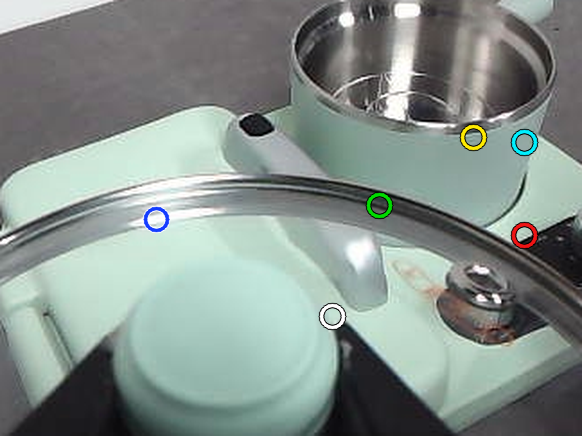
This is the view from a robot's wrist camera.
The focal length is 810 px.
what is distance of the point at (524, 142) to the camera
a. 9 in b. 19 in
b
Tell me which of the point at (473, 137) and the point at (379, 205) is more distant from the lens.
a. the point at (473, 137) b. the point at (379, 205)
a
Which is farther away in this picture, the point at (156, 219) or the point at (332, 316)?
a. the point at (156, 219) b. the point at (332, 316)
b
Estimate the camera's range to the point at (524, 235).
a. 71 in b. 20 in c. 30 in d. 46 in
b
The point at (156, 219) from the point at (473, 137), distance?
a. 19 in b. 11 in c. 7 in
b
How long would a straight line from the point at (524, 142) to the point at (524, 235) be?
2 in
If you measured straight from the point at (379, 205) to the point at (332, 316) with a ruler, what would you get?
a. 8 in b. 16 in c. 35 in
a
